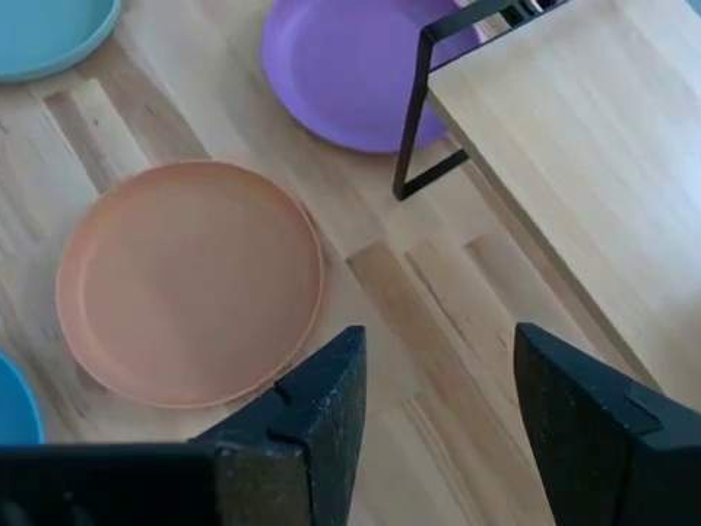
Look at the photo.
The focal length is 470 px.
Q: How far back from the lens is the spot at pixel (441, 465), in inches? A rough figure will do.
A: About 14 in
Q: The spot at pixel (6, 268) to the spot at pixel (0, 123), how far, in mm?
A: About 122 mm
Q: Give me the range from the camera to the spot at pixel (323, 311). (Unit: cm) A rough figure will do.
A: About 38 cm
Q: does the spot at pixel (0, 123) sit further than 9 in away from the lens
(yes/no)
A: Yes
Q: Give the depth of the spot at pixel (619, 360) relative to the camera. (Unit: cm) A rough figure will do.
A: About 35 cm
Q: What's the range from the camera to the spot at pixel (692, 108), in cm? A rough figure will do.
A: About 27 cm
